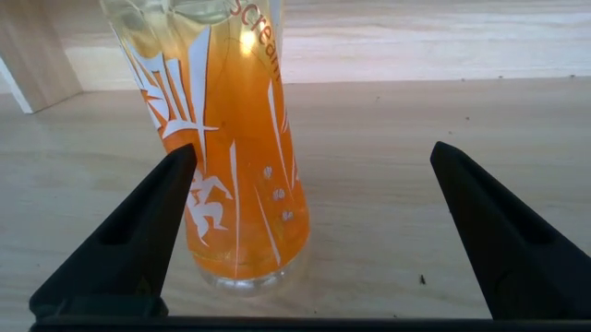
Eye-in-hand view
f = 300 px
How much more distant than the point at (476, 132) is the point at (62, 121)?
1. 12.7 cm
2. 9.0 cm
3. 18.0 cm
1.
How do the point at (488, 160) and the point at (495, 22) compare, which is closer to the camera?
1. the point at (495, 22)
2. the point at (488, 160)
2.
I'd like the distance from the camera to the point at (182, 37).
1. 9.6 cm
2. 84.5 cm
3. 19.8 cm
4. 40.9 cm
1.
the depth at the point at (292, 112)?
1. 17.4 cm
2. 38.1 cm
2.
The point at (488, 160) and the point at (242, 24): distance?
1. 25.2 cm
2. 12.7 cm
1.
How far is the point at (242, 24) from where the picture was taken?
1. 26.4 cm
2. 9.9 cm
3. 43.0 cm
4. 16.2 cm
2.
